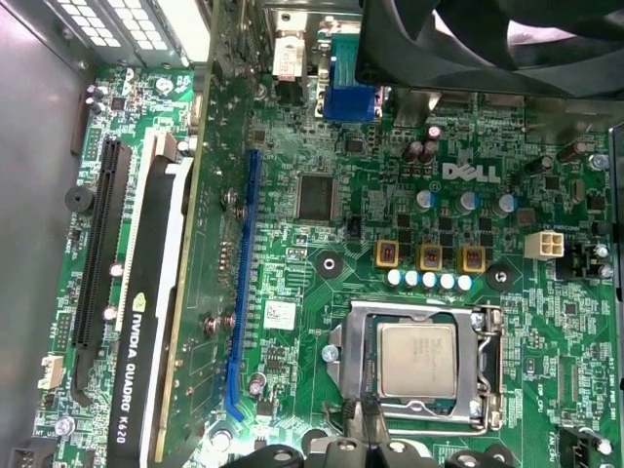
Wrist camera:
### What's the depth of the graphics card at (160, 312) in this frame (millimetres)? No need to be exact. Number only.
97

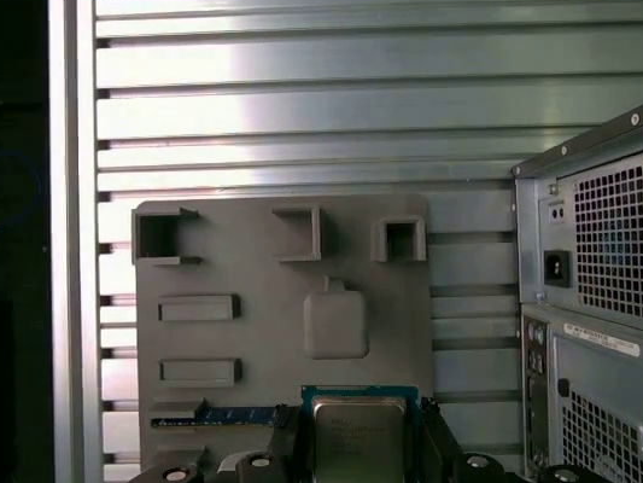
### What's the depth of the RAM stick at (217, 418) in this frame (millimetres)? No need to be exact. Number only.
336

